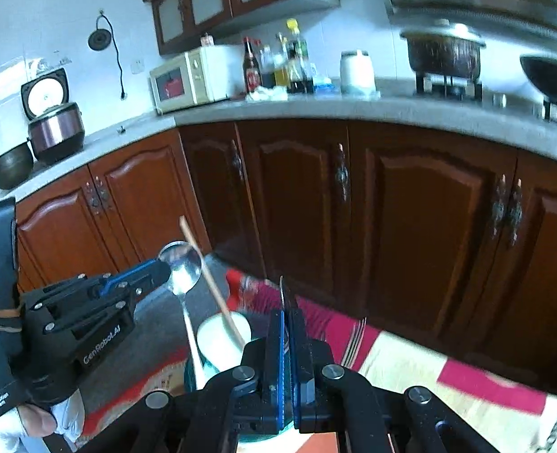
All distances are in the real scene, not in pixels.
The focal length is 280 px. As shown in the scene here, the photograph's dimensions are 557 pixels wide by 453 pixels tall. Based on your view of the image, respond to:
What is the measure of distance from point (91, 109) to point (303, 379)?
1691 millimetres

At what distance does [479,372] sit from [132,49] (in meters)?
1.954

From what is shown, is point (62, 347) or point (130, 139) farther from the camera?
point (130, 139)

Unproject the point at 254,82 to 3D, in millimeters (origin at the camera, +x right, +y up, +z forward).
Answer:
(-102, 617, 1073)

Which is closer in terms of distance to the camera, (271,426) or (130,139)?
(271,426)

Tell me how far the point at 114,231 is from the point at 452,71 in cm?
128.7

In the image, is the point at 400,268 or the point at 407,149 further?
the point at 400,268

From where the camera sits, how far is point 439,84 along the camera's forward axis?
63.1 cm

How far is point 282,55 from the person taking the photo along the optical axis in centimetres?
97.2

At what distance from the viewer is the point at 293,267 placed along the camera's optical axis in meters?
1.046

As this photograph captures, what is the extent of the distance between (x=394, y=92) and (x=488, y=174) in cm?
36.9

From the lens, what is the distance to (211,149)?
3.363 ft

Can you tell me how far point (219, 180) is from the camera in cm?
108.4

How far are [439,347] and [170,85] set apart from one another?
1.686 metres

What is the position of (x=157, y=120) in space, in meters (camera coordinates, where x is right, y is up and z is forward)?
(-0.510, 0.457, 1.038)

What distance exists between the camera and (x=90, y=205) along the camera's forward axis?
89.7 cm

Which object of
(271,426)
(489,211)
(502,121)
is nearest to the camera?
(271,426)

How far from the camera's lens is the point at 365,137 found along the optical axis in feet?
2.009

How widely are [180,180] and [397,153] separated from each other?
3.084 ft

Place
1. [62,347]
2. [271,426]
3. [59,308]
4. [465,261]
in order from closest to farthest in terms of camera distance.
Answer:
[271,426] → [62,347] → [59,308] → [465,261]

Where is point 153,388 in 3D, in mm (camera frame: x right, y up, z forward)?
(-193, -243, 340)

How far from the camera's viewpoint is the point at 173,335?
1.078 m

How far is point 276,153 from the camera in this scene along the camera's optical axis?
0.824 m
